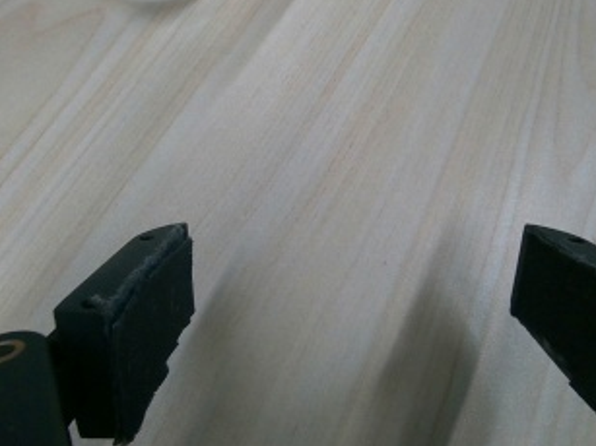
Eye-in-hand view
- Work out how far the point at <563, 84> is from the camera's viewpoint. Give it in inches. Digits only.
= 5.7
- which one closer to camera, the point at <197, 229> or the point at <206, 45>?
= point at <197, 229>
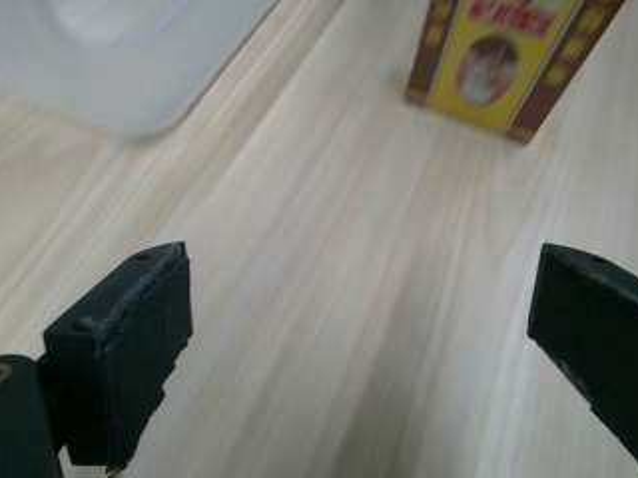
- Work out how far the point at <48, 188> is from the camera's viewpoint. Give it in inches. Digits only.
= 6.6
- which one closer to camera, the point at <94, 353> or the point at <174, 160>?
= point at <94, 353>
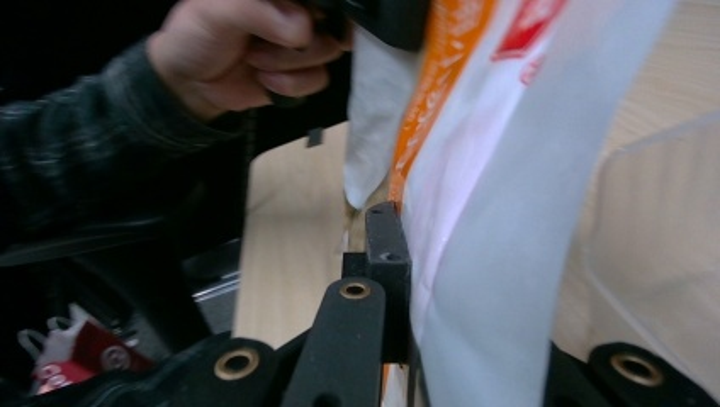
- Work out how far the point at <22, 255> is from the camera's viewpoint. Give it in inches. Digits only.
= 13.7
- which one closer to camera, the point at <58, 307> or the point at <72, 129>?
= point at <72, 129>
